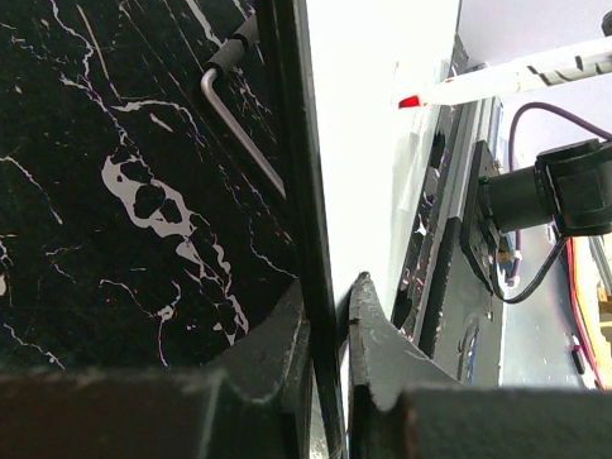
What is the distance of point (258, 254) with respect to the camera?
234mm

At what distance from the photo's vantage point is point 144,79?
0.669 ft

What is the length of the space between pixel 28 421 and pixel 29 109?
0.515ft

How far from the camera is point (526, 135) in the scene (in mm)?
816

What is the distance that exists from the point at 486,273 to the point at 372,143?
375 mm

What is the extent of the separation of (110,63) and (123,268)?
80 millimetres

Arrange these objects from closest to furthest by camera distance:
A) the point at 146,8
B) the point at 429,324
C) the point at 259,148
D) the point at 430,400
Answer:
1. the point at 430,400
2. the point at 146,8
3. the point at 259,148
4. the point at 429,324

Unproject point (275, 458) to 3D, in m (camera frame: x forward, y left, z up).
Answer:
(0.063, 0.004, -0.029)

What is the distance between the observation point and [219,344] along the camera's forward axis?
0.202 m

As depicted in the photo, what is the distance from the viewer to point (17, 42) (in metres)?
0.165

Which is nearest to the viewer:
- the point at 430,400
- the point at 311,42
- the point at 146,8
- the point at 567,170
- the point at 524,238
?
the point at 430,400

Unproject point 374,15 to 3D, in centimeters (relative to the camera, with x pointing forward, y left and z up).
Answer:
(11.9, -1.7, 5.2)

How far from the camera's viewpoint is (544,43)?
69.0 centimetres

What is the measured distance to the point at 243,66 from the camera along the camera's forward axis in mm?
258

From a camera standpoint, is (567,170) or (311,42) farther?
(567,170)

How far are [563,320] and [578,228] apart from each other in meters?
0.336

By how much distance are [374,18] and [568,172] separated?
1.374ft

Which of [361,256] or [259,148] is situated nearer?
[361,256]

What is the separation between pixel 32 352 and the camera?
0.480ft

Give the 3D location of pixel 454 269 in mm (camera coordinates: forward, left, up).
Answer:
(425, -130, -35)

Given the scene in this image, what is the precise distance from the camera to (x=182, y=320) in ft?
0.627

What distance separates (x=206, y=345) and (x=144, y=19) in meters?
0.139

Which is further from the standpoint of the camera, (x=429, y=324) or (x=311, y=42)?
(x=429, y=324)
